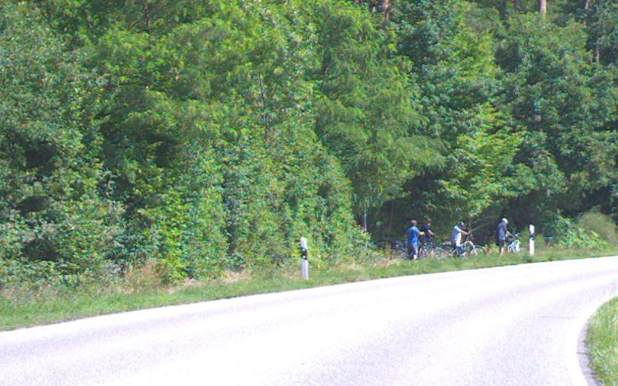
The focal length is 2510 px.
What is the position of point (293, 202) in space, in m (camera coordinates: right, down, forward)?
(-0.41, 0.25, 65.64)

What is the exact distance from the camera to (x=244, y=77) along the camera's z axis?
5828 centimetres

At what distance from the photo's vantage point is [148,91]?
54766 millimetres

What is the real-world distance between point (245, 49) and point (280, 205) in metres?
9.54

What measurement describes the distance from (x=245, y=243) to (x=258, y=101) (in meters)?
6.10

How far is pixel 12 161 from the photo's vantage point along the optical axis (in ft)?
166

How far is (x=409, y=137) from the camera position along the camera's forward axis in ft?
262

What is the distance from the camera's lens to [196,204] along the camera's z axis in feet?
187

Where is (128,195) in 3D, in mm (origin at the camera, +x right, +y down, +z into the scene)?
(-3873, 56, 54224)

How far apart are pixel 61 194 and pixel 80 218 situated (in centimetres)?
63

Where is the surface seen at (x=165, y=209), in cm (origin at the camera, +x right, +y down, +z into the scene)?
(-312, 35, 5493)

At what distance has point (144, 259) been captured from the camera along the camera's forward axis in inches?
2155

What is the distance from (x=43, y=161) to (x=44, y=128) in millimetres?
1012

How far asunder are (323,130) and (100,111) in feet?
69.0

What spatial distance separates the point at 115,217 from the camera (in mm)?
52652

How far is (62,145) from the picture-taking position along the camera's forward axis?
165ft

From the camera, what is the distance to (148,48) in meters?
54.0

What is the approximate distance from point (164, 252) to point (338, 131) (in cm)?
2257
